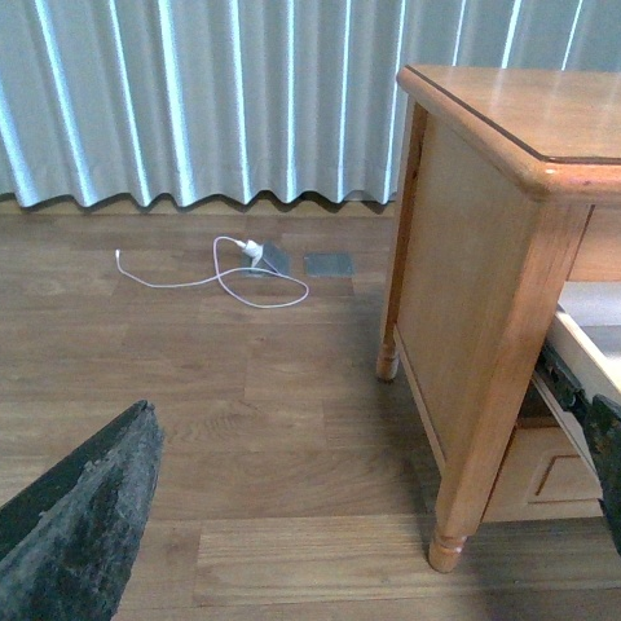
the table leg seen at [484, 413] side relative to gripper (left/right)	Right
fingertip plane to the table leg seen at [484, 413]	276 millimetres
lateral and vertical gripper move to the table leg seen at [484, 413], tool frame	Right 140 millimetres, then down 236 millimetres
